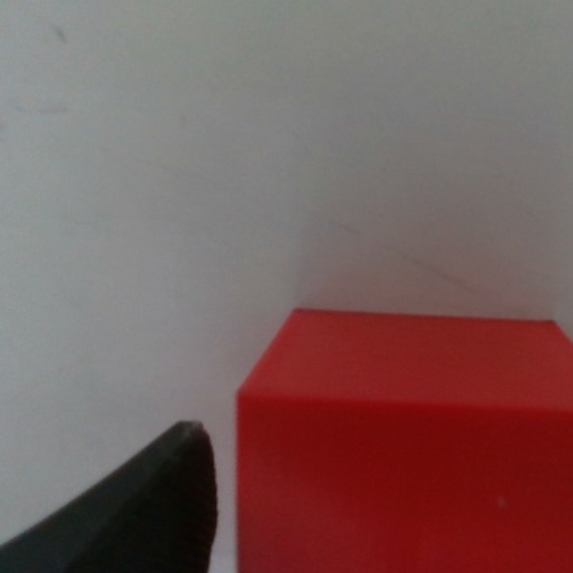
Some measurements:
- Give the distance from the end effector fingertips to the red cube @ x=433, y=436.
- 2.3 centimeters
